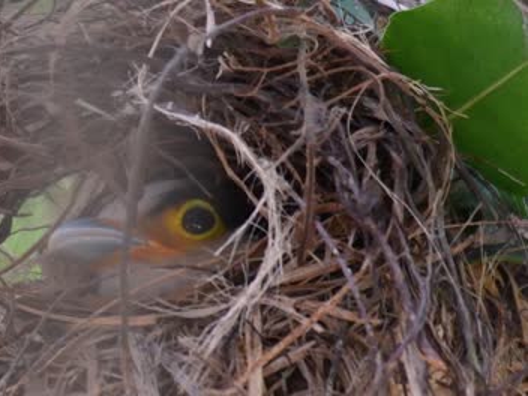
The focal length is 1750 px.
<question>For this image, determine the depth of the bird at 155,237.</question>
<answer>Roughly 12.1 in.</answer>
